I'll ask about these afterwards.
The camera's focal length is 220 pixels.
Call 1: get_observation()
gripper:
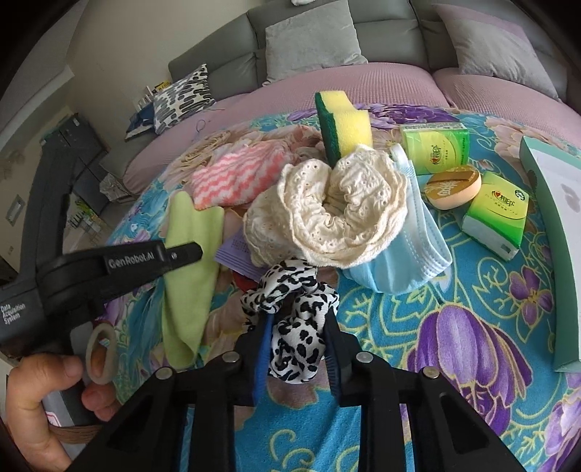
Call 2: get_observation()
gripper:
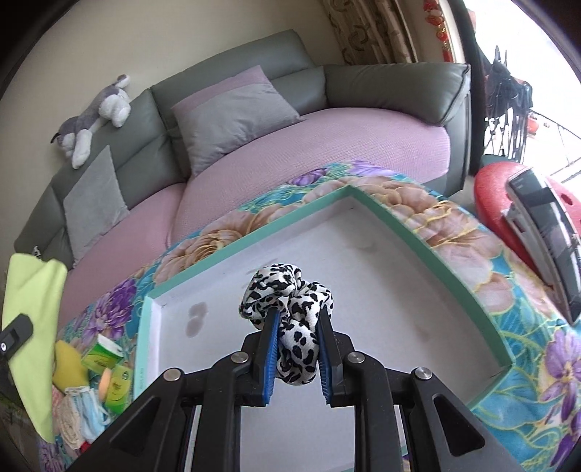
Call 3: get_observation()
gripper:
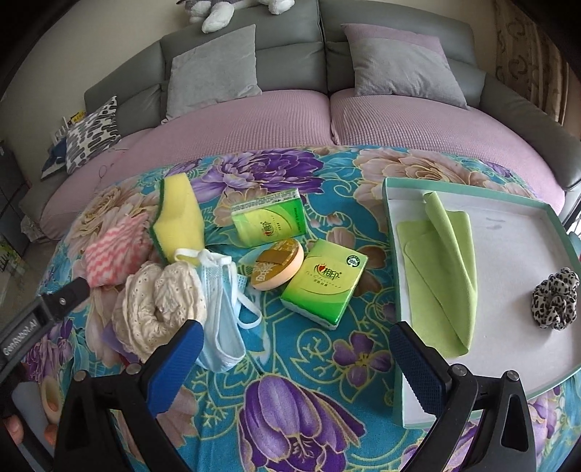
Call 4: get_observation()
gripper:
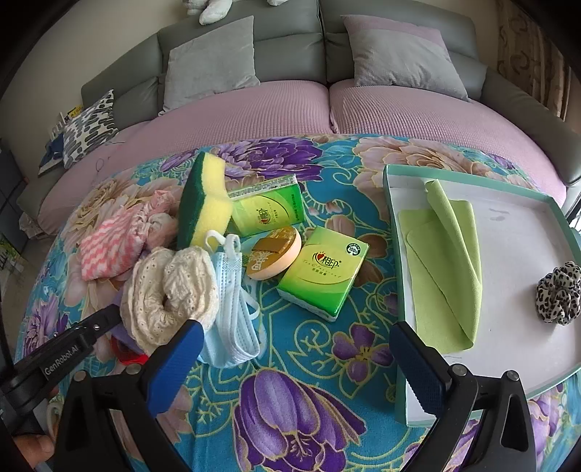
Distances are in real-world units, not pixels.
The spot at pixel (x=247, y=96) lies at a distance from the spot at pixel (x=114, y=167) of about 41.8 centimeters.
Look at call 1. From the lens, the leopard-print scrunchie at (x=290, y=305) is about 11.2 centimeters away.
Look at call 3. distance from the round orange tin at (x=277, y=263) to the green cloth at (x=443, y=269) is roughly 14.7 centimeters
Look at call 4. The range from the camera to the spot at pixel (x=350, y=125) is 38.4 centimeters.
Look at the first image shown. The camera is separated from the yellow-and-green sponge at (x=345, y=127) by 12.7 centimeters.
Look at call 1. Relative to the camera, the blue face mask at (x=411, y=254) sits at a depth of 10.2 centimeters.
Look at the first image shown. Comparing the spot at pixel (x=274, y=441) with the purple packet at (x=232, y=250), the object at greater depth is the purple packet at (x=232, y=250).
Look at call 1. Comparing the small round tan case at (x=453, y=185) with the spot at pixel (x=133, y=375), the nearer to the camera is the small round tan case at (x=453, y=185).
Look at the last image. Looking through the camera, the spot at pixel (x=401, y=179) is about 21.2 centimeters away.
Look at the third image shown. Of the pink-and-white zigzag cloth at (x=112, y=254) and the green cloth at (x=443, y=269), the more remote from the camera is the pink-and-white zigzag cloth.
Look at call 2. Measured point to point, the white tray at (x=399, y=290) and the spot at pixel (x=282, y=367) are 11.4 centimeters apart.
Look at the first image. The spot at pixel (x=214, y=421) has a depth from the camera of 4.6 centimeters.
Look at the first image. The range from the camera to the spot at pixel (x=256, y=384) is 6.6 centimeters.
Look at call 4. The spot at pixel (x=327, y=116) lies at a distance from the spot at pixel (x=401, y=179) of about 34.0 centimeters.
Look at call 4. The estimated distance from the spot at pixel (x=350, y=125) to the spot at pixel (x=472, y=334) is 41.7 centimeters.
